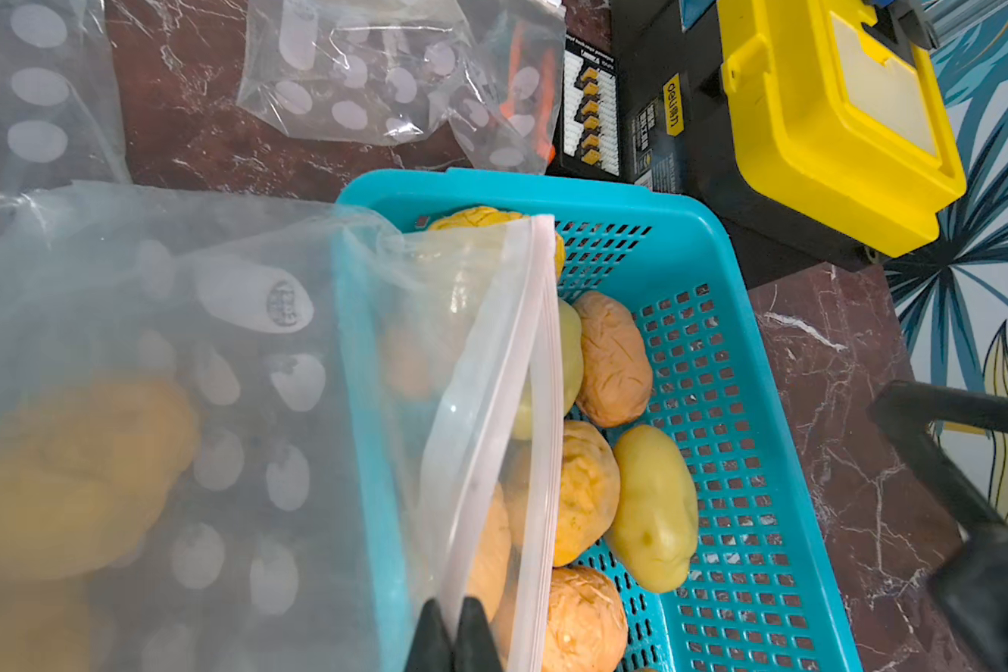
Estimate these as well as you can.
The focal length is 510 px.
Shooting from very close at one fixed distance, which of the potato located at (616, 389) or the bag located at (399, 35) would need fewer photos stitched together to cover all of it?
the potato
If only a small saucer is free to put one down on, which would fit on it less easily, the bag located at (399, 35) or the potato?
the bag
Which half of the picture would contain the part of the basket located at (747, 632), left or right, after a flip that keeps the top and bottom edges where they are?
left
